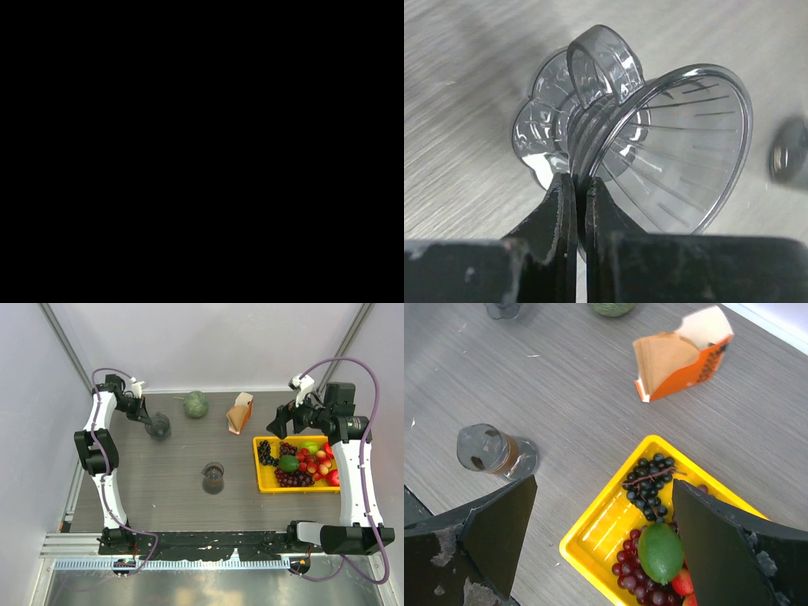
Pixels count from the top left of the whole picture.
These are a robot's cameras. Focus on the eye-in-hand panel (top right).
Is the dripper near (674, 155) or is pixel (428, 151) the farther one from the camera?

It would be pixel (428, 151).

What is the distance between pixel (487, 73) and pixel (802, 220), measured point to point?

approx 47.3 centimeters

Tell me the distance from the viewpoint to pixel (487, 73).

Roughly 21.9 centimeters.

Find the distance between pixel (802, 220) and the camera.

49.5 centimeters.

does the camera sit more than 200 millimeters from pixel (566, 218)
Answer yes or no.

no

